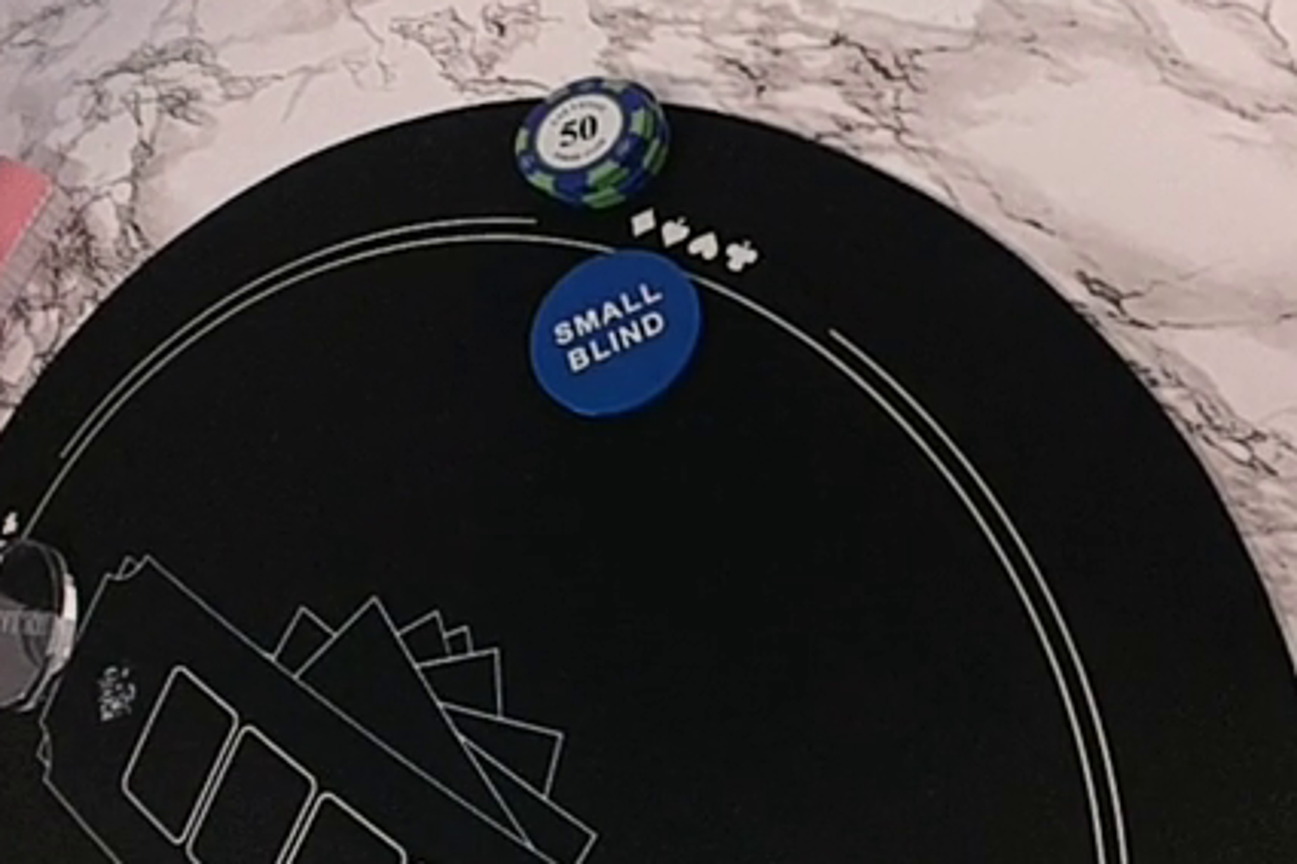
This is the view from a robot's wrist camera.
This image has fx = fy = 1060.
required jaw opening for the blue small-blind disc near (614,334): 0.048 m
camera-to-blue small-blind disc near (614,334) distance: 0.277 m
